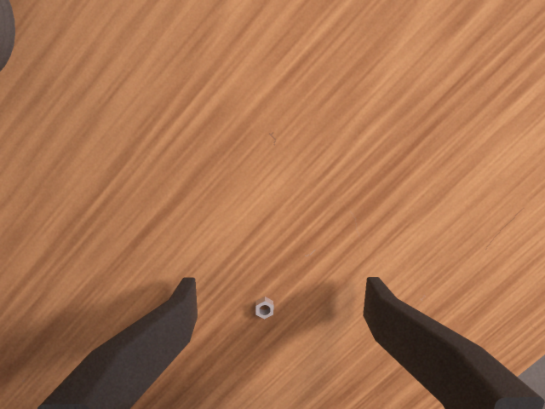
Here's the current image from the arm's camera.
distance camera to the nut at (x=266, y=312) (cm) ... 18
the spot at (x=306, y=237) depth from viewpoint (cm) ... 18
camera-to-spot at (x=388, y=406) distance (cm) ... 21
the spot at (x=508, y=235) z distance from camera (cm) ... 18
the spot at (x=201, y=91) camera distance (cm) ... 15
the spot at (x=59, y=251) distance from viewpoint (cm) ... 17
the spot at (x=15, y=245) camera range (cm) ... 17
